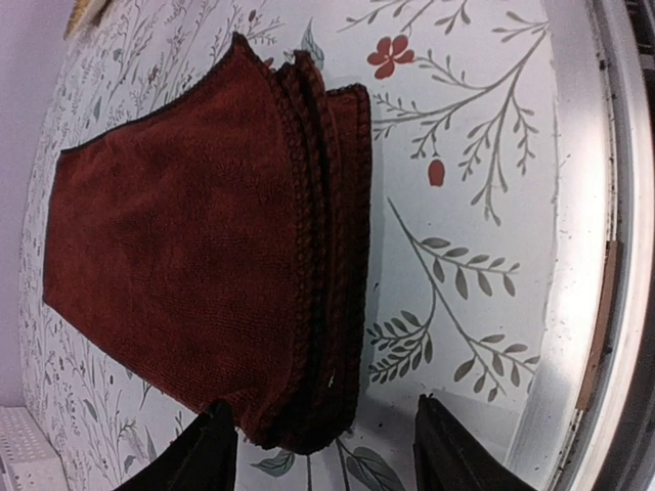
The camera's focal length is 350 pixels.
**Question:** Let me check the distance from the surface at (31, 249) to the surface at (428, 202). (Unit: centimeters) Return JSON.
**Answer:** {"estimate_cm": 55.2}

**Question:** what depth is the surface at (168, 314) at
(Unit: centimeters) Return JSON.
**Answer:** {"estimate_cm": 14.5}

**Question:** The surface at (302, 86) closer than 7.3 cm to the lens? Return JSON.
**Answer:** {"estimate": false}

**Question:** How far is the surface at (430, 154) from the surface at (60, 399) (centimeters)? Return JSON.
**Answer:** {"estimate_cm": 42.9}

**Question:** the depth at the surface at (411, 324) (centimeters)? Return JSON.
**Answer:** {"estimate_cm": 10.1}

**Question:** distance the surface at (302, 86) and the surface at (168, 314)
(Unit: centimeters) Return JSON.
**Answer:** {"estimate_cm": 11.2}

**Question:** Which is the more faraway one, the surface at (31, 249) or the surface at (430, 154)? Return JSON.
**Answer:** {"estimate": "surface at (31, 249)"}

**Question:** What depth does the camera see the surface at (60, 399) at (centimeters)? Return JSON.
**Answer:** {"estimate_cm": 28.6}

